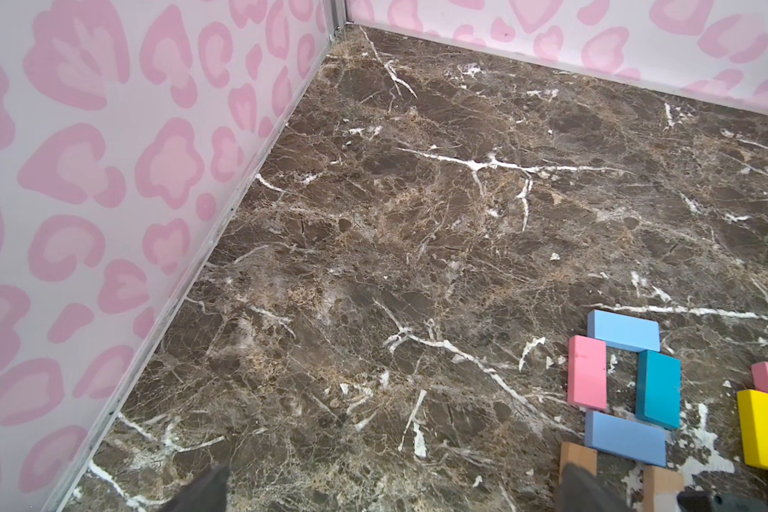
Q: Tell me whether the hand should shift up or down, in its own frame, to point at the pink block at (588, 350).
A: In the tool frame, pointing straight at the pink block at (588, 350) requires the gripper to move down.
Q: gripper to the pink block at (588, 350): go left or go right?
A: That's right.
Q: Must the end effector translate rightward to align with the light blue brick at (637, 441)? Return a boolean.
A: true
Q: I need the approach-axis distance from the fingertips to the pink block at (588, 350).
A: Looks like 0.207 m.
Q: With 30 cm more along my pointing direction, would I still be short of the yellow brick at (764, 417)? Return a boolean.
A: false
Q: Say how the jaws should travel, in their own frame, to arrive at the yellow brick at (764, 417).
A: The fingertips will meet the yellow brick at (764, 417) after a gripper-frame move of 0.328 m to the right, 0.144 m down and 0.161 m forward.
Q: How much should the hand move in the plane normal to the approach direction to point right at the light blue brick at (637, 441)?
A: Aligning the claw with the light blue brick at (637, 441) in gripper coordinates takes 0.211 m to the right and 0.157 m down.
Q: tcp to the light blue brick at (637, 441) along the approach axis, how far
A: Approximately 0.149 m.
